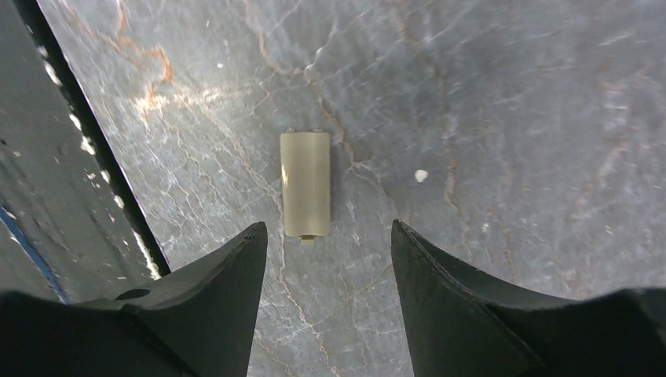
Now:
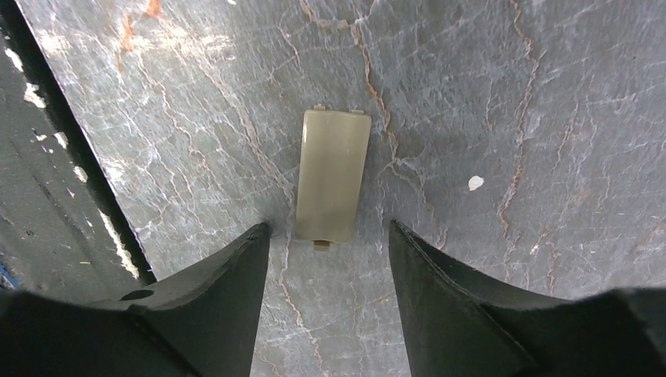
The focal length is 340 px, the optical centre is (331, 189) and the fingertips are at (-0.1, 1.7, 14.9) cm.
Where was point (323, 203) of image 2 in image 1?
[302, 204]
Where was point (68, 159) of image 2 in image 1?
[110, 191]
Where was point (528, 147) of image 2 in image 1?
[454, 142]
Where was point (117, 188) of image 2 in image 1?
[146, 210]
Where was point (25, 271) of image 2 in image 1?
[75, 289]
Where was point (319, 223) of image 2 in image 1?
[301, 220]
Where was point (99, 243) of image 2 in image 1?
[133, 258]
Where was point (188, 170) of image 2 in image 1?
[199, 189]
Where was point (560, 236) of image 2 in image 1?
[503, 213]
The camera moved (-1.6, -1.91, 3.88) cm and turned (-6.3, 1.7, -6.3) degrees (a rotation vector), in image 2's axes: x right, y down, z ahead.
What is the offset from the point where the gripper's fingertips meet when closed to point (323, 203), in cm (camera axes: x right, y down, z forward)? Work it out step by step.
In image 1: (302, 204)
Lens distortion: small
Without the rotation = (302, 204) rotated by (6.3, -1.7, 6.3) degrees = (292, 163)
Disparity in y = 163 - 203 = -40 px
Pixels from centre = 163 - 189 = -26 px
Depth = (focal length * move down - pixels from centre * move ahead) / disparity = (340 * (-1.91) - (-26) * 3.88) / (-40) = (-649.4 - (-100.88)) / (-40) = -548.52 / (-40) = 13.7 cm
Right of the camera = (x - centre x) * depth / focal length = (323 - 331) * 13.7 / 340 = -0.3 cm
Down from the camera = (y - centre y) * depth / focal length = (203 - 189) * 13.7 / 340 = 0.6 cm
From the fingertips = (right, down, depth) - fingertips = (-0.3, 0.6, 13.7) - (-0.1, 1.7, 14.9) = (-0.2, -1.1, -1.2) cm
Would closing now pinch that exact spot? maybe
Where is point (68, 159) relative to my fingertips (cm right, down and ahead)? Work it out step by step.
In image 1: (110, 191)
Lens distortion: small
Without the rotation = (110, 191) rotated by (6.3, -1.7, 6.3) degrees = (96, 128)
Disparity in y = 128 - 159 = -31 px
Pixels from centre = 128 - 189 = -61 px
Depth = (focal length * move down - pixels from centre * move ahead) / disparity = (340 * (-1.91) - (-61) * 3.88) / (-31) = (-649.4 - (-236.68)) / (-31) = -412.72 / (-31) = 13.3 cm
Right of the camera = (x - centre x) * depth / focal length = (68 - 331) * 13.3 / 340 = -10.3 cm
Down from the camera = (y - centre y) * depth / focal length = (159 - 189) * 13.3 / 340 = -1.2 cm
From the fingertips = (right, down, depth) - fingertips = (-10.3, -1.2, 13.3) - (-0.1, 1.7, 14.9) = (-10.2, -2.9, -1.6) cm
Would closing now pinch that exact spot? no
